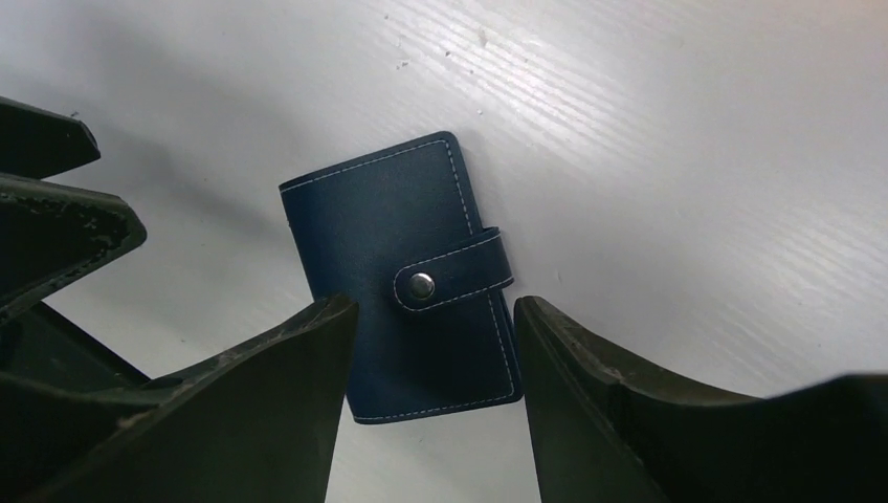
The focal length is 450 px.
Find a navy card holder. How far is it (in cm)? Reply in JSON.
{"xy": [399, 248], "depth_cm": 17.1}
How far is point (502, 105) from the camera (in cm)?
17.4
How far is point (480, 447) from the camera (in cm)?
20.0
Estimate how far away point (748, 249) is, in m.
0.165
